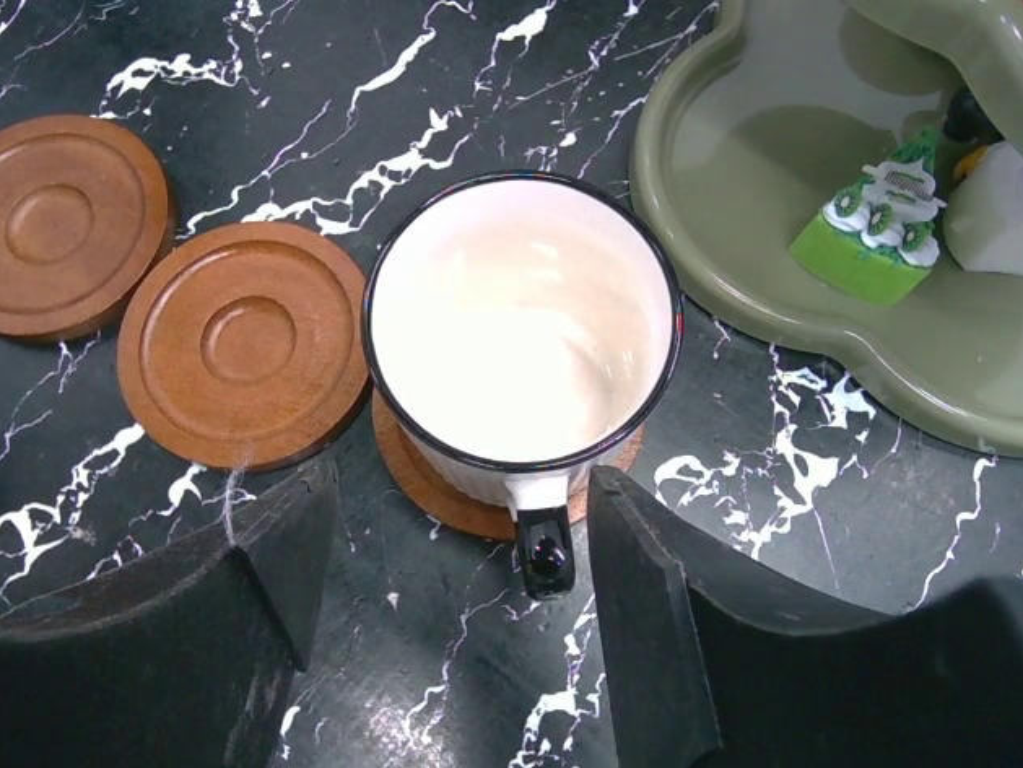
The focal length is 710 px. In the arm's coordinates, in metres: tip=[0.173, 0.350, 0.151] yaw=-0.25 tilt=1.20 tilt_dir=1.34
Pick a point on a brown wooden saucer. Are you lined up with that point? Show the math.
Brown wooden saucer: pixel (438, 500)
Spot straight below the gripper: (490, 551)
Offset right in the picture ≈ -0.019 m
Offset up in the picture ≈ 0.018 m
Picture right, in the arm's axes = (cos(yaw), sin(yaw)) = (cos(-0.25), sin(-0.25)) = (0.969, -0.247)
Picture up, in the arm's axes = (-sin(yaw), cos(yaw)) = (0.247, 0.969)
Move = offset right × picture right + offset up × picture up = -0.019 × (0.969, -0.247) + 0.018 × (0.247, 0.969) = (-0.014, 0.022) m
Goal = tip + move = (0.173, 0.350) + (-0.014, 0.022) = (0.159, 0.372) m
Distance to move = √((-0.014)² + 0.022²) = 0.026 m
Lined up (within 0.02 m)? 0.026 ≥ 0.02, so no
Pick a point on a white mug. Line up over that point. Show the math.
White mug: pixel (524, 329)
Spot straight below the gripper: (490, 551)
Offset right in the picture ≈ 0.015 m
Offset up in the picture ≈ 0.049 m
Picture right, in the arm's axes = (cos(yaw), sin(yaw)) = (cos(-0.25), sin(-0.25)) = (0.969, -0.247)
Picture up, in the arm's axes = (-sin(yaw), cos(yaw)) = (0.247, 0.969)
Move = offset right × picture right + offset up × picture up = 0.015 × (0.969, -0.247) + 0.049 × (0.247, 0.969) = (0.027, 0.044) m
Goal = tip + move = (0.173, 0.350) + (0.027, 0.044) = (0.200, 0.394) m
Distance to move = √(0.027² + 0.044²) = 0.052 m
Lined up already (within 0.02 m)? 0.052 ≥ 0.02, so no
